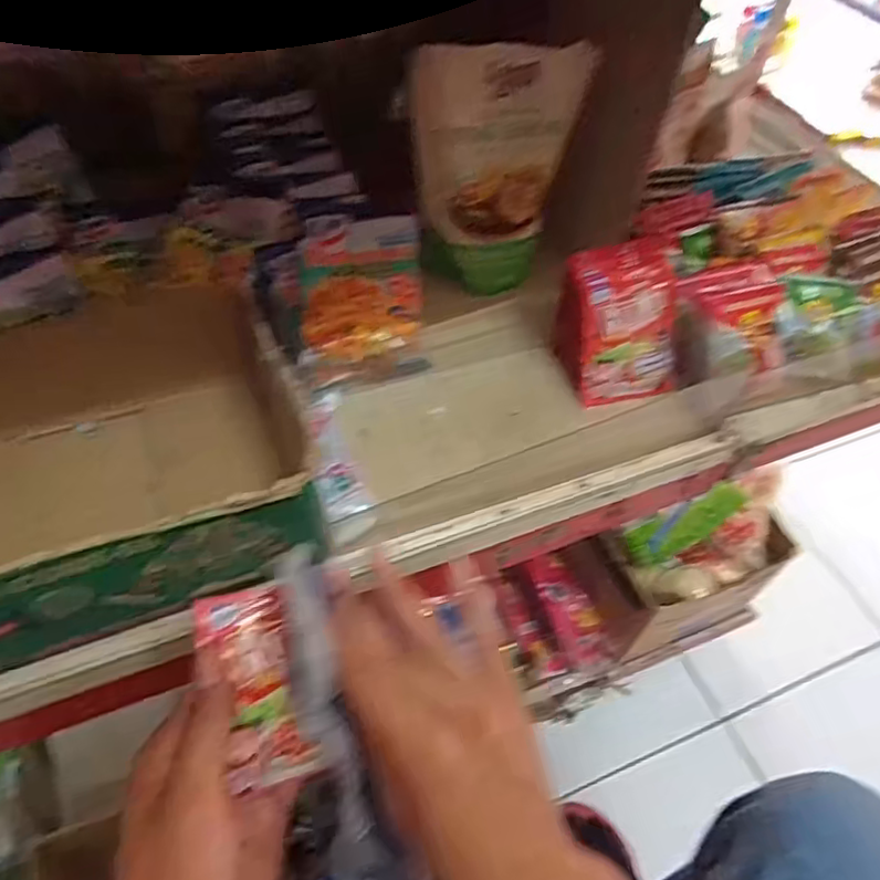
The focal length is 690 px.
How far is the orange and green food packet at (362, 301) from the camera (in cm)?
53.7
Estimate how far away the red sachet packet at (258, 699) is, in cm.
31.6
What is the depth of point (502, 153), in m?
0.511
